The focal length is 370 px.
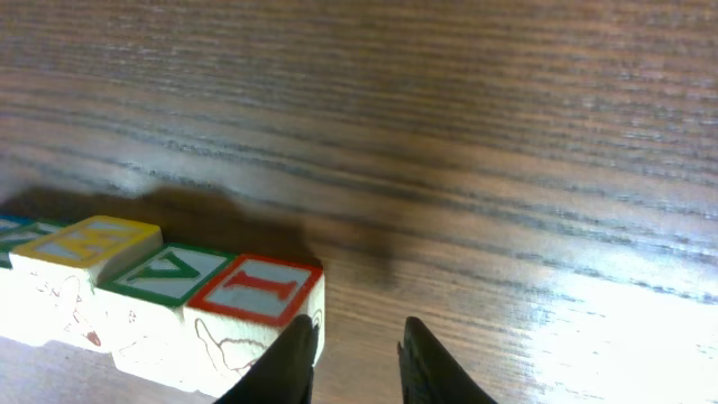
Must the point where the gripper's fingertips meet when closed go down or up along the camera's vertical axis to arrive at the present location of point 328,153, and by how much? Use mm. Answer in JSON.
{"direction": "up", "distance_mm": 48}

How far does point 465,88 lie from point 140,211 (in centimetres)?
11.4

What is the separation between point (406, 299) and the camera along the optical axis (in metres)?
0.109

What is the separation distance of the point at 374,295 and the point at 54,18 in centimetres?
12.9

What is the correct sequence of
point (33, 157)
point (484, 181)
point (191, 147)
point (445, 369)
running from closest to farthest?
point (445, 369), point (484, 181), point (191, 147), point (33, 157)

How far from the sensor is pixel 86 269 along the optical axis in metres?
0.101

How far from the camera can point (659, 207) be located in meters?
0.082

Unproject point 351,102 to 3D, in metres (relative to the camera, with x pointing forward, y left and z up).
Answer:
(0.093, 0.001, 0.025)

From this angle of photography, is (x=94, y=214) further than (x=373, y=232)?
Yes

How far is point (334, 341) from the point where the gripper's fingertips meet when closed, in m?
0.031

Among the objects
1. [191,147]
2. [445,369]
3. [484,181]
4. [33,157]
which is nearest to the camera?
[445,369]

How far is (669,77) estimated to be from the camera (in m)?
0.074

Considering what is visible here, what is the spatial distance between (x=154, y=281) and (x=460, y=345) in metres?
0.092

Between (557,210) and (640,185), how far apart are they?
0.018 metres

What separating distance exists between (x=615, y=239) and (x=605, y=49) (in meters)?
0.044

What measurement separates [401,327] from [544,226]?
0.170 ft

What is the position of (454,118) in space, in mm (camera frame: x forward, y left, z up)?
(88, -24, 20)

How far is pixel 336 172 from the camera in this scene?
0.101 m

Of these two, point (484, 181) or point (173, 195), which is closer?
point (484, 181)

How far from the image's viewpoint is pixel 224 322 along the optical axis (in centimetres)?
9.1

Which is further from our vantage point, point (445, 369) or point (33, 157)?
point (33, 157)

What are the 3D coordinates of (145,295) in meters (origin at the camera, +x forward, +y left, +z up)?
(0.099, 0.058, -0.026)

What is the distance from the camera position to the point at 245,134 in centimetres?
10.5

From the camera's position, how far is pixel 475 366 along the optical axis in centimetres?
11.0

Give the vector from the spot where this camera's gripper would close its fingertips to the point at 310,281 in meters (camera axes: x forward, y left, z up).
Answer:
(0.012, 0.013, 0.011)

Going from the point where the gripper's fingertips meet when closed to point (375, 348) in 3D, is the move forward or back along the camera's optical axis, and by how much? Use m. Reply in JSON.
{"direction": "forward", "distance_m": 0.024}

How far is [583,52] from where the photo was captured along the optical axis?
76 mm
